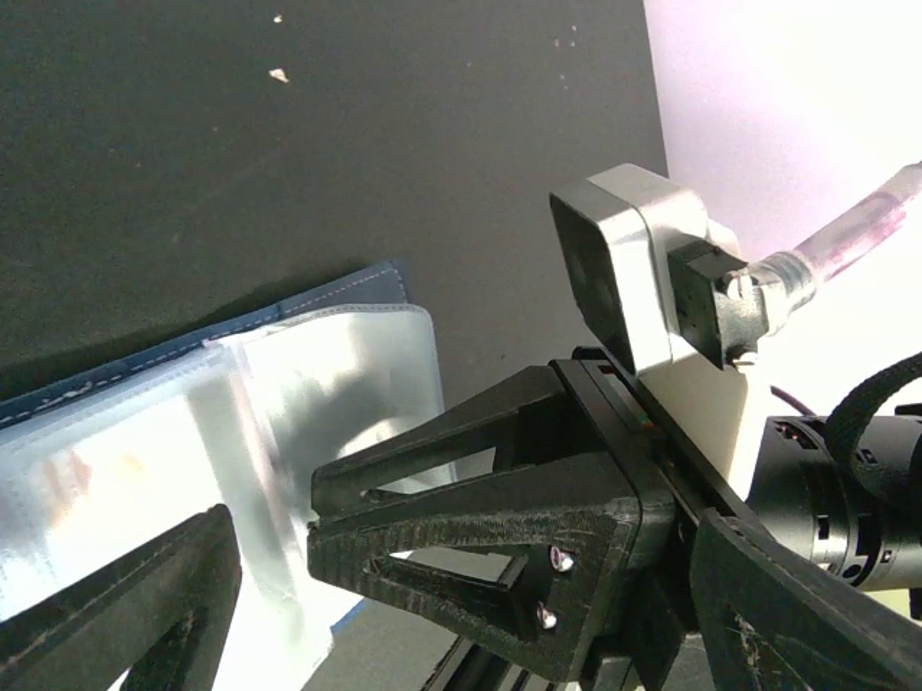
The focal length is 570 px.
Estimate the straight-line distance from the gripper tips to the blue cover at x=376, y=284. (Unit: centimeters)
12.7 cm
